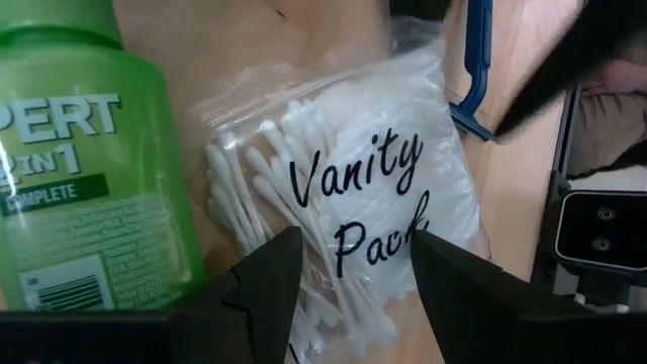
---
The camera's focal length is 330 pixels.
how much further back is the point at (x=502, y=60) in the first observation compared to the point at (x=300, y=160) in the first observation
about 6.3 centimetres
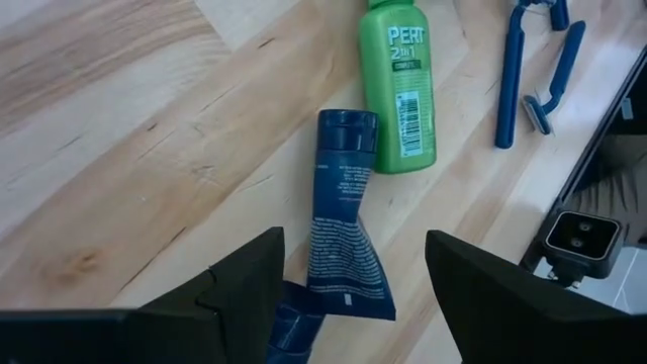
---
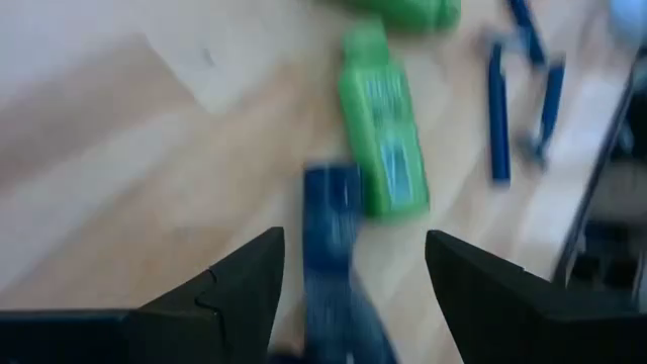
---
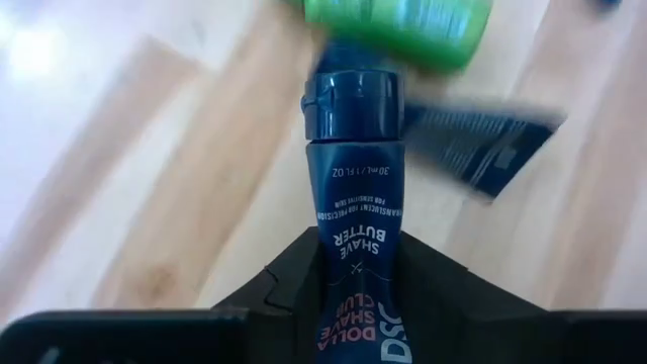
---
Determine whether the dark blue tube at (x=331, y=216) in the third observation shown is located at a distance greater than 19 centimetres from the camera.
no
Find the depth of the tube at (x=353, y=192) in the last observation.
about 8.6 centimetres
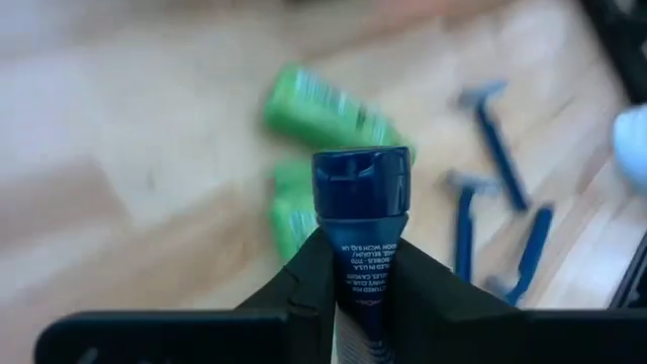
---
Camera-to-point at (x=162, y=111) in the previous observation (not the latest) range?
about 15.4 centimetres
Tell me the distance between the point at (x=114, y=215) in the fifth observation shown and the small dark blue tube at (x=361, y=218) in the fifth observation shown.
about 12.6 centimetres
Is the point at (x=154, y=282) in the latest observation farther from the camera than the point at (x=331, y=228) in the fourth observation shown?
yes
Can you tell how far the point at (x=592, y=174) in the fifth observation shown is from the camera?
about 35.4 centimetres
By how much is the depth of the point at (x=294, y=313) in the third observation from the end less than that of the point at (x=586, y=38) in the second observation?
16.2 centimetres
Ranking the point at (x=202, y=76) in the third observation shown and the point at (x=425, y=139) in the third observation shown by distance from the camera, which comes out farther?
the point at (x=425, y=139) in the third observation shown
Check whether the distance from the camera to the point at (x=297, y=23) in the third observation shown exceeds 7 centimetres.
yes
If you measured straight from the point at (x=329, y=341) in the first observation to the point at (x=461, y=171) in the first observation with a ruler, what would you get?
about 7.6 centimetres
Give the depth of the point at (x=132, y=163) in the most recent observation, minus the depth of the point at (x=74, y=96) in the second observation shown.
4.7 centimetres
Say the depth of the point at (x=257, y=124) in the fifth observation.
about 18.9 centimetres
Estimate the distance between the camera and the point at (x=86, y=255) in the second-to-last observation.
about 14.4 centimetres
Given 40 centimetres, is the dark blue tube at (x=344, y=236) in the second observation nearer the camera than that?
yes
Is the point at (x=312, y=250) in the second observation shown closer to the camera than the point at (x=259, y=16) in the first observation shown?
no
